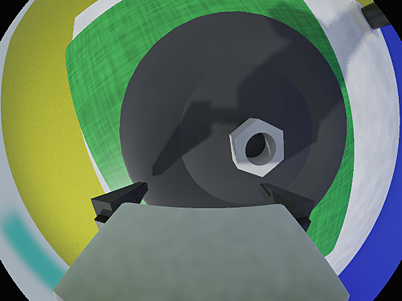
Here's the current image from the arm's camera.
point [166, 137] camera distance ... 11.3cm
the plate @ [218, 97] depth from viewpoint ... 10.8cm
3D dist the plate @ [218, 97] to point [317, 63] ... 10.7cm
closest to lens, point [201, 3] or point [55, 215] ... Point [201, 3]
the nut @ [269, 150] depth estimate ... 10.6cm
